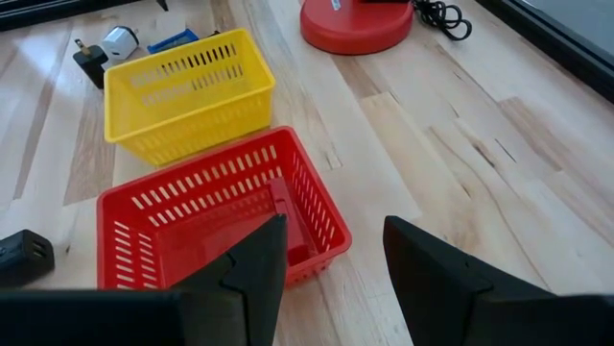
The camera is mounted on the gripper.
* **lateral correction for the red basket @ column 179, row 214:** left
* **L/R of the yellow tray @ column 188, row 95 w.r.t. gripper:** left
* **end effector approach offset of the red basket:** 14cm
* **the yellow tray forward distance from tips along the gripper's pointing direction:** 27cm
